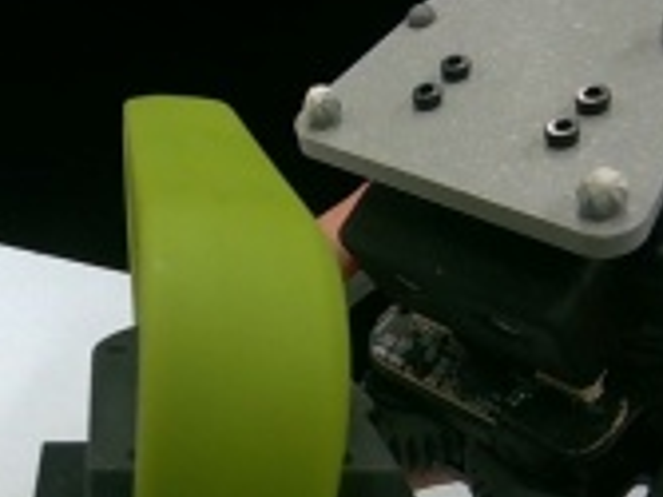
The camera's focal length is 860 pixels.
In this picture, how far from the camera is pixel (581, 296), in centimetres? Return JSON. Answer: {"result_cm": 14.9}
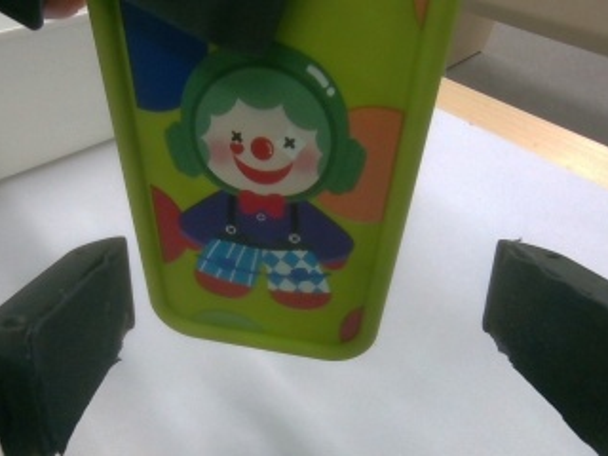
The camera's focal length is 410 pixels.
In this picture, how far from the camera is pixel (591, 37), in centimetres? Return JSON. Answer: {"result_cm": 131.1}
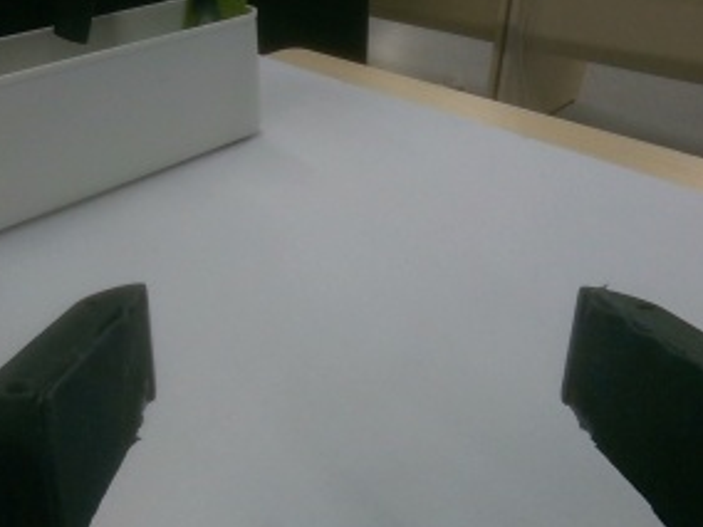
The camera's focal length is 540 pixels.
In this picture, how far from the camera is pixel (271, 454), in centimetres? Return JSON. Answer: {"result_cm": 21.2}
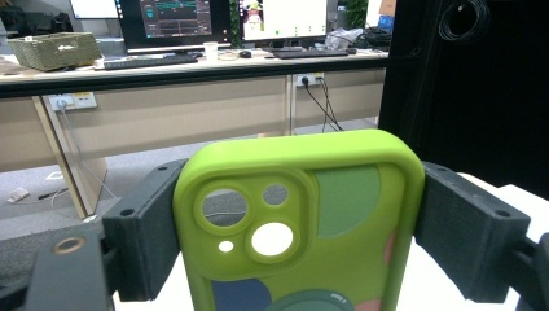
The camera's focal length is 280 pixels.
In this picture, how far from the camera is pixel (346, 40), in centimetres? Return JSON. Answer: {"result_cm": 182.9}
